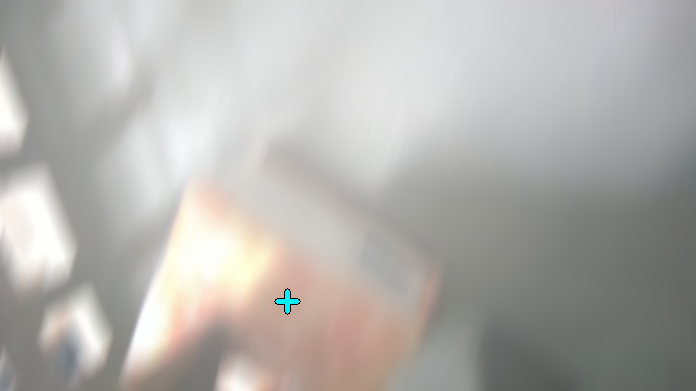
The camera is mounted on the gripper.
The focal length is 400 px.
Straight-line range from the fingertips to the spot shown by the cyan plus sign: 0.024 m.
